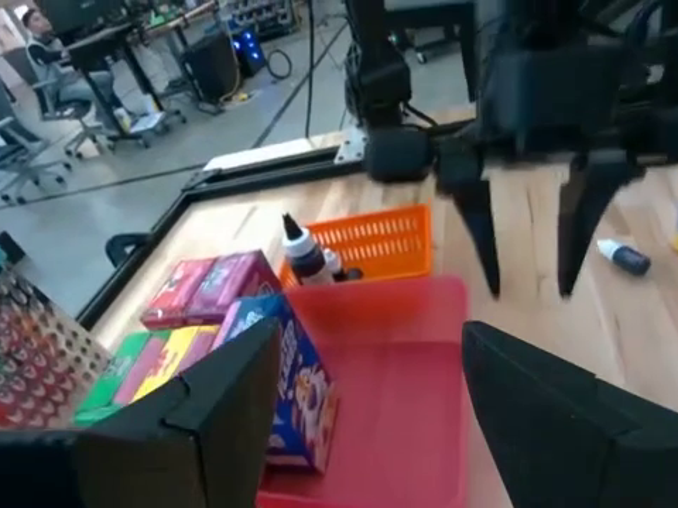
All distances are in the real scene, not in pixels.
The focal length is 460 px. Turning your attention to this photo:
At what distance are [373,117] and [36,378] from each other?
0.508 m

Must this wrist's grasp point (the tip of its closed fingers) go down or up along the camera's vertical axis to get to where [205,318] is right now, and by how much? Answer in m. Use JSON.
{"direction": "down", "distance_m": 0.027}

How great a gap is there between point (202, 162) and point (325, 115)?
3.168 feet

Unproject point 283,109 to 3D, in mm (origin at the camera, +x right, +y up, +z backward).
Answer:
(-455, 1173, -3708)

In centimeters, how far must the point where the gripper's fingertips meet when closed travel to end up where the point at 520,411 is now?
3.9

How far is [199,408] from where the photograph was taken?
6.4 cm

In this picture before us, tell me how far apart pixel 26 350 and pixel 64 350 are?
36 millimetres

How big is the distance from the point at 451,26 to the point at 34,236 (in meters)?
3.396

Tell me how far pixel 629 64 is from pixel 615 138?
70 millimetres

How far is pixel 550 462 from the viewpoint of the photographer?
0.235 feet

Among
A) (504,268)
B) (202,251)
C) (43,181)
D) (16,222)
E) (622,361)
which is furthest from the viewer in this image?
(43,181)

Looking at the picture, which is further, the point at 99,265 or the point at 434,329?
the point at 99,265

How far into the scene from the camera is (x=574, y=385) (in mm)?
72

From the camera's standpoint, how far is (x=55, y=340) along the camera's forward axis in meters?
0.421

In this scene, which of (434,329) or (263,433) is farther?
(434,329)

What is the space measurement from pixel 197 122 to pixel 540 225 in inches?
166.01

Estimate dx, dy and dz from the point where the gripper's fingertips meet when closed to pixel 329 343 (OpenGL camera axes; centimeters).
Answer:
(-1.7, -6.6, -33.0)

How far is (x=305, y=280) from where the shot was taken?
1.424 feet

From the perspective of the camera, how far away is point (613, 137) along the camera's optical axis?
25.4 cm

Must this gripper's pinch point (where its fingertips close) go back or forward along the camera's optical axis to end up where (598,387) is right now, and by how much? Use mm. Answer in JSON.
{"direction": "back", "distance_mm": 38}

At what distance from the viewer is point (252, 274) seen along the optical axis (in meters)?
0.358

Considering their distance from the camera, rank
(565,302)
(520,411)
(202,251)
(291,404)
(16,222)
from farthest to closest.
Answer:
1. (16,222)
2. (202,251)
3. (565,302)
4. (291,404)
5. (520,411)

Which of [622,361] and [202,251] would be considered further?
[202,251]

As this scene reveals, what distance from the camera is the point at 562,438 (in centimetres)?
6.9

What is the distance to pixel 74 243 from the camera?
2.920m

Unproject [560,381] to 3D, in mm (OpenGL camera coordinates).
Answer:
(36, -21, -74)

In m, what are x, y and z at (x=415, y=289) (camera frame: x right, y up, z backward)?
(0.064, -0.030, -0.382)
